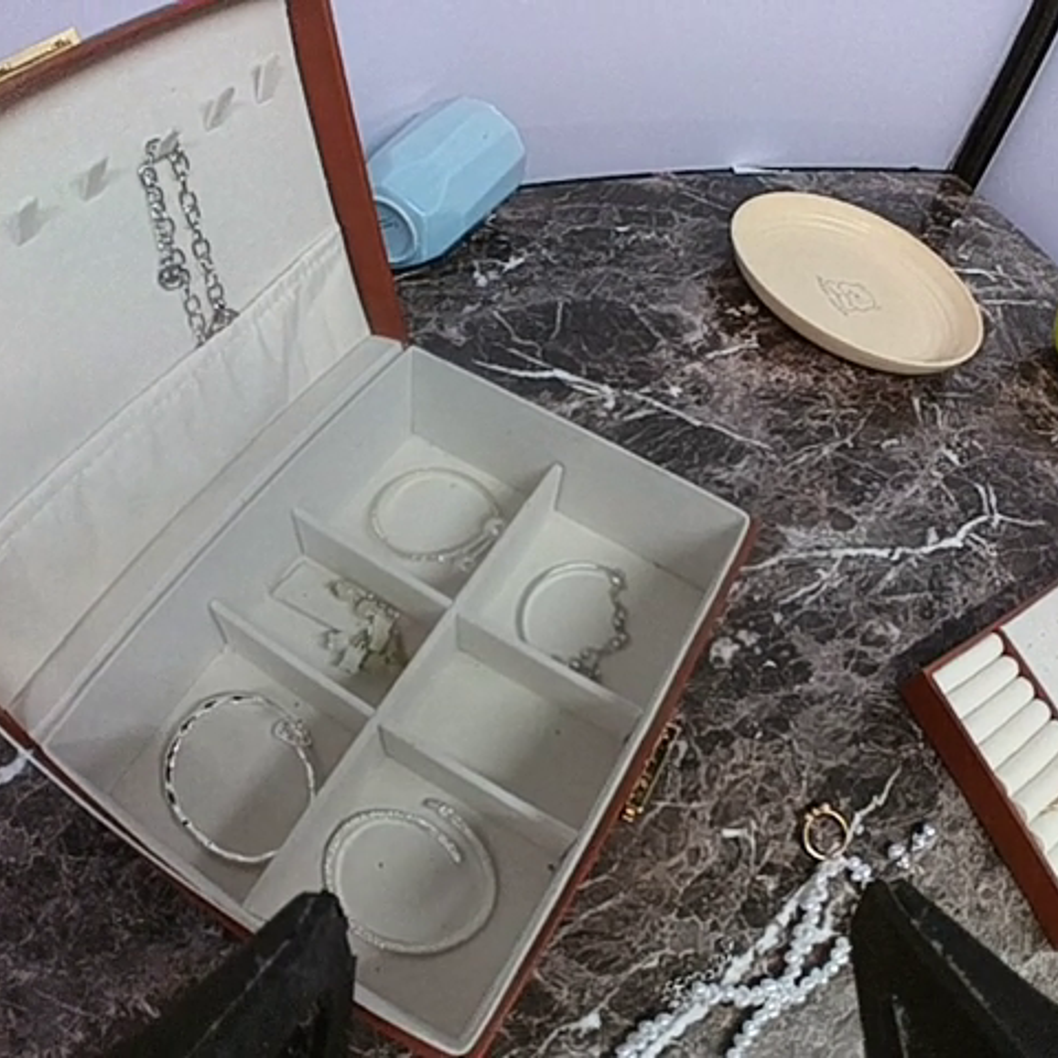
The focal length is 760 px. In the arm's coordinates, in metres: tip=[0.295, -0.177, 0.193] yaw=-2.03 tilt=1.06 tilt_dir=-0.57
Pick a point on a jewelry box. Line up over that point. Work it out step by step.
Jewelry box: pixel (333, 618)
Where the gripper would land: (520, 974)
Error right in the picture ~ -0.077 m
Error up in the picture ~ 0.137 m
Picture right, in the arm's axes = (cos(yaw), sin(yaw)) = (cos(-2.03), sin(-2.03)) = (-0.443, -0.896)
Picture up, in the arm's axes = (-sin(yaw), cos(yaw)) = (0.896, -0.443)
Move = error right * picture right + error up * picture up = -0.077 * (-0.443, -0.896) + 0.137 * (0.896, -0.443) = (0.157, 0.008) m
Goal = tip + move = (0.295, -0.177) + (0.157, 0.008) = (0.452, -0.169) m
Distance to move = sqrt(0.157**2 + 0.008**2) = 0.157 m
Lined up already (within 0.02 m)? 0.157 >= 0.02, so no
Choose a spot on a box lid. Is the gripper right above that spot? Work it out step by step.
Box lid: pixel (69, 419)
Where the gripper would land: (520, 974)
Error right in the picture ~ -0.158 m
Error up in the picture ~ 0.137 m
Picture right, in the arm's axes = (cos(yaw), sin(yaw)) = (cos(-2.03), sin(-2.03)) = (-0.443, -0.896)
Picture up, in the arm's axes = (-sin(yaw), cos(yaw)) = (0.896, -0.443)
Move = error right * picture right + error up * picture up = -0.158 * (-0.443, -0.896) + 0.137 * (0.896, -0.443) = (0.193, 0.081) m
Goal = tip + move = (0.295, -0.177) + (0.193, 0.081) = (0.488, -0.096) m
Distance to move = sqrt(0.193**2 + 0.081**2) = 0.209 m
Lined up (within 0.02 m)? 0.209 >= 0.02, so no
